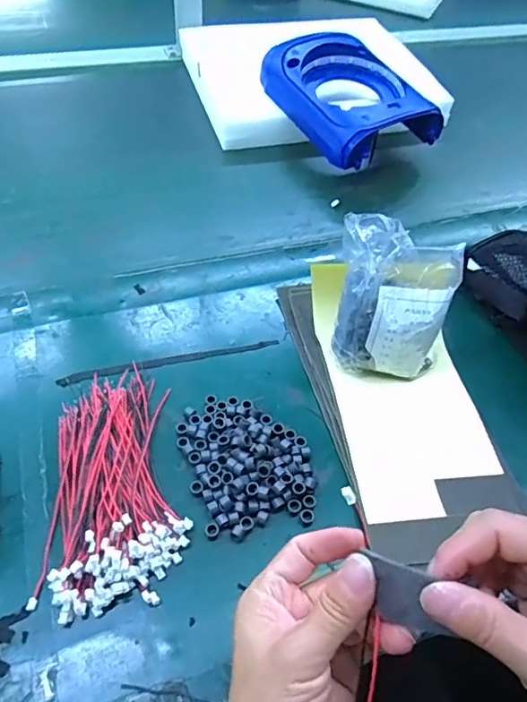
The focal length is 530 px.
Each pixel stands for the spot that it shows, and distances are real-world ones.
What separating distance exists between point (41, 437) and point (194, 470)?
0.128 m

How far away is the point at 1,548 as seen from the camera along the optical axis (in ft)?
1.205

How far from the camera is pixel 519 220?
646 mm

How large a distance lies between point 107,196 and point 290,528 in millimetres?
469

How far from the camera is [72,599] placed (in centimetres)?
33.9

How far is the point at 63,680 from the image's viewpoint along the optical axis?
32.0 centimetres

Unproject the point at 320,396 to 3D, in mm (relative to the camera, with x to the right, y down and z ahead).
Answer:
(50, 40, 462)

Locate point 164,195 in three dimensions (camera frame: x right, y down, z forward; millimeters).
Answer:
(-122, -192, 651)

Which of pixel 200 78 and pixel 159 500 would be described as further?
pixel 200 78

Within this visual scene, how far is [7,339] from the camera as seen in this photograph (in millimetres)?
487

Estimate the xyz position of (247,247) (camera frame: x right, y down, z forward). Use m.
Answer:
(-0.018, -0.117, 0.597)

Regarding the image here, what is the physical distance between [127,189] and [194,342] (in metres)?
0.279

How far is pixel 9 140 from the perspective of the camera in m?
0.720

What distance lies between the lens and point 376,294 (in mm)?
422

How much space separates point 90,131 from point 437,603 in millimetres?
749

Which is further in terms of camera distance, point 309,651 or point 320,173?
point 320,173

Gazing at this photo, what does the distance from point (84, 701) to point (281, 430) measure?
22.1 centimetres

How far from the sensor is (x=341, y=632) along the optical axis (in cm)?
24.3

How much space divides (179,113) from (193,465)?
0.585 m

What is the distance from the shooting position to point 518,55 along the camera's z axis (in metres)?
0.989

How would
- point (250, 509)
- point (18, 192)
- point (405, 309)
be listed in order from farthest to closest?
point (18, 192) > point (405, 309) > point (250, 509)

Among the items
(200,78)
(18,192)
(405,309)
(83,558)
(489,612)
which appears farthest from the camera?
(200,78)
